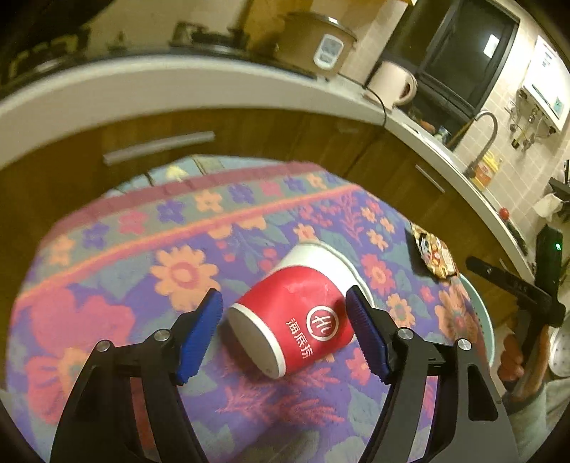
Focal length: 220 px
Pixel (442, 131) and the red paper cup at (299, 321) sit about 139 cm from each other.
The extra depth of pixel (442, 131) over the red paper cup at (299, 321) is 82 cm.
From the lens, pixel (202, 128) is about 24 cm away.
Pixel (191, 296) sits 14 cm from the camera.
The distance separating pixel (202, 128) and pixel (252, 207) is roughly 13 cm.
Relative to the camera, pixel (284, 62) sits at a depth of 57 cm.
